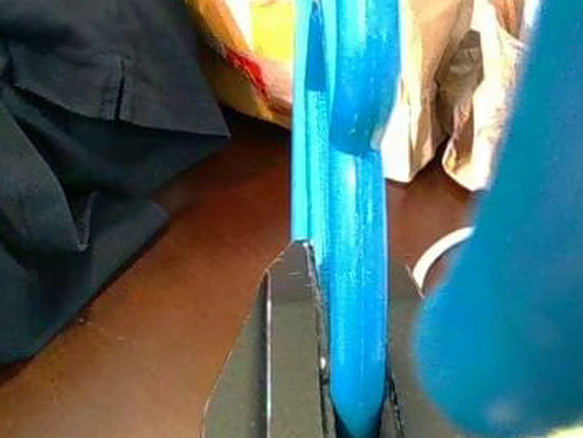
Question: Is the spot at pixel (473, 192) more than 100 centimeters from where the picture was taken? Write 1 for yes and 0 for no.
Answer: 0

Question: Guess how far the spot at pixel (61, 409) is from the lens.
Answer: Around 31.4 centimeters

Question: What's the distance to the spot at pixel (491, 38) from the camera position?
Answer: Around 43.5 centimeters

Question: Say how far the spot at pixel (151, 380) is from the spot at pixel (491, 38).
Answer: Around 30.4 centimeters

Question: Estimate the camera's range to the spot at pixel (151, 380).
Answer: Around 32.7 centimeters

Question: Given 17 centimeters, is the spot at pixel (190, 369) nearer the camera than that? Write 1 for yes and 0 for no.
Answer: 0

